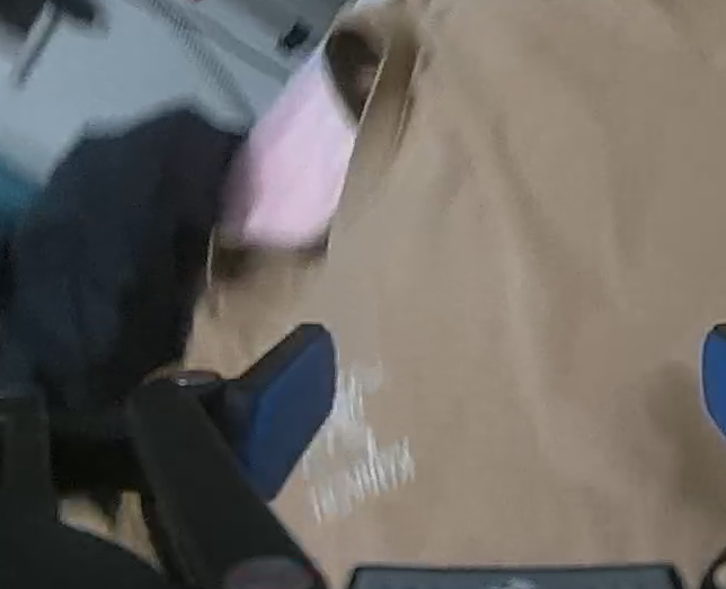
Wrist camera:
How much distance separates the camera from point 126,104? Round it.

About 2.04 meters.

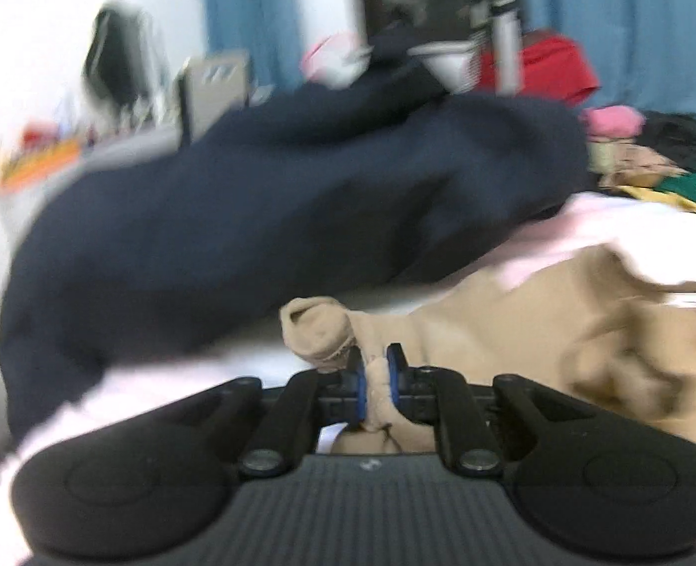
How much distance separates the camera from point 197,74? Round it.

About 1.00 meters.

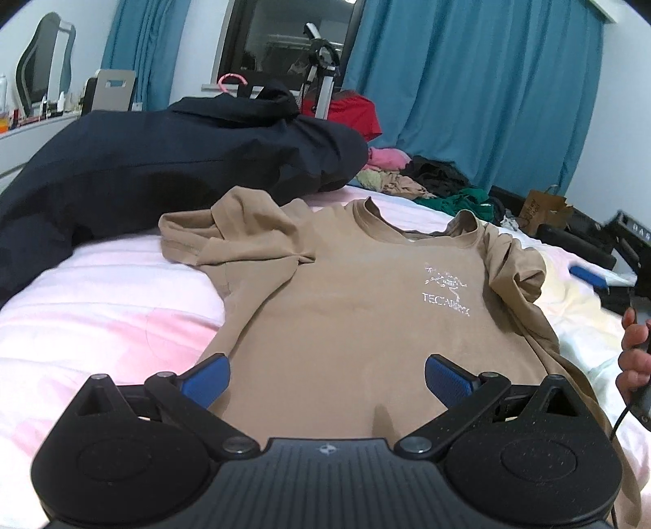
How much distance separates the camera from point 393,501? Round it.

About 0.04 meters.

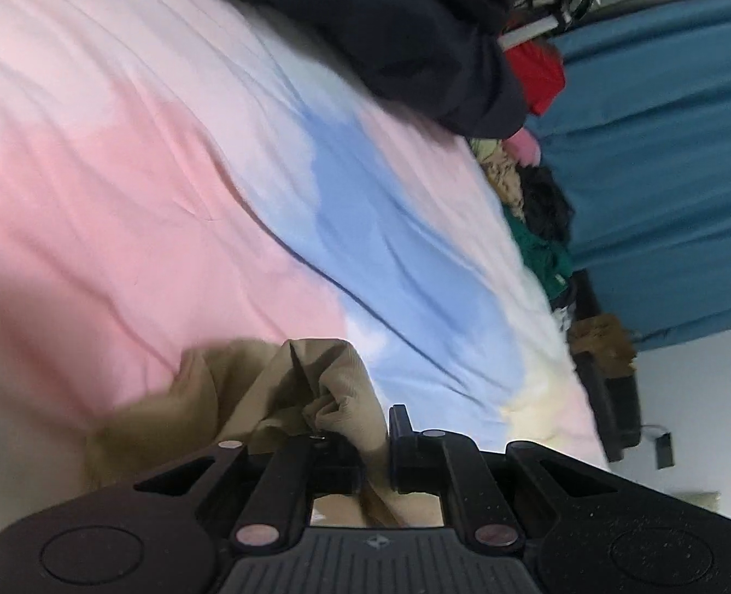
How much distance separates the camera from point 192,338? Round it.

About 0.20 meters.

